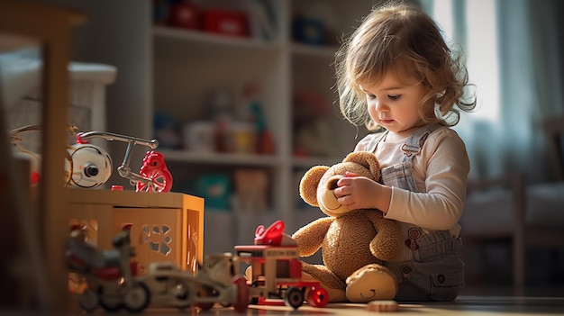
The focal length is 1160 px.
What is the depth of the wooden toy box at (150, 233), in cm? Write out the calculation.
Edge pixels: (69, 223), (204, 229)
True size ≈ 19.2 cm
Size in pixels = √((204 − 69)² + (229 − 223)²) = 135 px
Distance from the camera = focal length × true size ÷ size in pixels = 1160 × 19.2 ÷ 135 = 165.0 cm
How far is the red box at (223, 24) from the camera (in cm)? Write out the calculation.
Edge pixels: (202, 20), (249, 25)
True size ≈ 12.6 cm
Size in pixels = √((249 − 202)² + (25 − 20)²) = 47 px
Distance from the camera = focal length × true size ÷ size in pixels = 1160 × 12.6 ÷ 47 = 311.0 cm
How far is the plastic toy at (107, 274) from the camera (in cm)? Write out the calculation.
Edge pixels: (128, 231), (128, 310)
True size ≈ 9.8 cm
Size in pixels = 310 − 231 = 79 px
Distance from the camera = focal length × true size ÷ size in pixels = 1160 × 9.8 ÷ 79 = 143.9 cm
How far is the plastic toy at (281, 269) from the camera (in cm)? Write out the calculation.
Edge pixels: (261, 225), (311, 305)
True size ≈ 12.8 cm
Size in pixels = √((311 − 261)² + (305 − 225)²) = 94 px
Distance from the camera = focal length × true size ÷ size in pixels = 1160 × 12.8 ÷ 94 = 158.0 cm
